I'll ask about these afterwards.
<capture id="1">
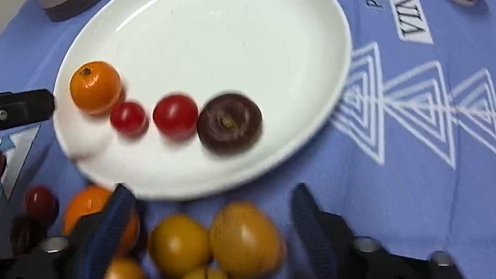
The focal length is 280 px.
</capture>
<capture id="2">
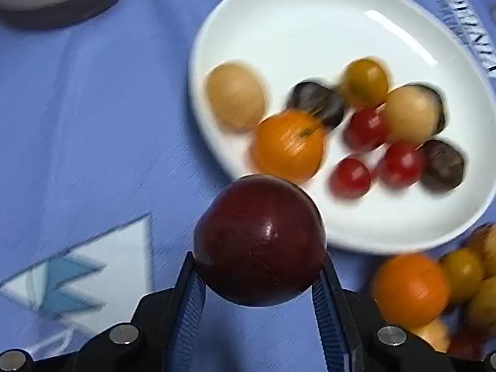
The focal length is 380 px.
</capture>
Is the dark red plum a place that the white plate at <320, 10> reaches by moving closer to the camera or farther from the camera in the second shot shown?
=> closer
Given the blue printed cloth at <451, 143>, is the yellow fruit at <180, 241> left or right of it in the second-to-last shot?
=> left
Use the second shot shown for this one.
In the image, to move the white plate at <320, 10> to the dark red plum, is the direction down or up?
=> down
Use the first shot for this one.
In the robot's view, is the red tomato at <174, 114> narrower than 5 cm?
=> Yes.
